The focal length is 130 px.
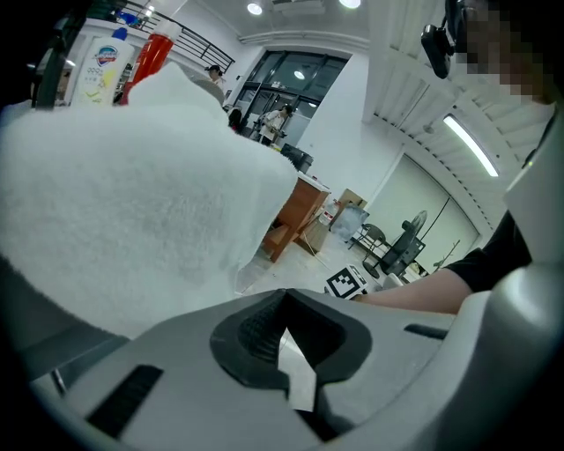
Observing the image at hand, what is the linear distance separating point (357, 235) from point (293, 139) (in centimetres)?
325.3

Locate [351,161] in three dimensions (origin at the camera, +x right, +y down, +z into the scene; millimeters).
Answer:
(1651, -1515, 2875)

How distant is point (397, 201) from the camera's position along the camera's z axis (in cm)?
264.8

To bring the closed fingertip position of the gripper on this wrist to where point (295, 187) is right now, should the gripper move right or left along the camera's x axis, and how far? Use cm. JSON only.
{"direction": "right", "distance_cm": 8.3}

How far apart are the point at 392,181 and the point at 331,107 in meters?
2.423

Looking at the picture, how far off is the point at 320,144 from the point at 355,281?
3646mm

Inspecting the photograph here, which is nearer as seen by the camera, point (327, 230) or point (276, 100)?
point (327, 230)

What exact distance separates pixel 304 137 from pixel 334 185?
59.48 inches

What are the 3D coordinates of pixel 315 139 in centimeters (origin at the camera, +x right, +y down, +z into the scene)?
(84.4, -218.4, 307.3)

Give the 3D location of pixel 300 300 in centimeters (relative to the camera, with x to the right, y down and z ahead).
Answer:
(1.2, 5.4, 8.6)

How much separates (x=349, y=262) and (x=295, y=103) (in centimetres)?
460.9

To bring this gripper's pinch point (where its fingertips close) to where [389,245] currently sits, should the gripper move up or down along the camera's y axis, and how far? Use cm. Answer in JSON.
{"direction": "down", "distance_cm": 49.8}

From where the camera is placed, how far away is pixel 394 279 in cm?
143.0

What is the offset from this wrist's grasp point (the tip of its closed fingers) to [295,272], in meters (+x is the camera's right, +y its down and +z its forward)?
(0.113, 0.428, 1.149)

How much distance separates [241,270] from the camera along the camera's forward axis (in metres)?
0.964

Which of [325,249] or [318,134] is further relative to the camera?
[318,134]

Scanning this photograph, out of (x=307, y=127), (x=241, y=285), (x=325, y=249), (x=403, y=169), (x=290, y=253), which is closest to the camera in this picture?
(x=241, y=285)

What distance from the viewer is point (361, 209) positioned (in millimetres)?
2530

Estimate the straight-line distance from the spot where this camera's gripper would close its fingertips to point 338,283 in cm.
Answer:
18.8

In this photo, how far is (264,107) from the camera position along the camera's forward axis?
12.065ft

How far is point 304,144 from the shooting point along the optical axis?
321.9 centimetres

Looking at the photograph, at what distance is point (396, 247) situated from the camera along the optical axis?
8.069 ft

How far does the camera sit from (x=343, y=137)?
280.0cm

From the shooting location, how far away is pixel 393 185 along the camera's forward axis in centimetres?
261.2

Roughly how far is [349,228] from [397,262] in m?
1.376

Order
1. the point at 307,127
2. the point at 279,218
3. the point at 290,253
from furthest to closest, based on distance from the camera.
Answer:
the point at 307,127 → the point at 290,253 → the point at 279,218
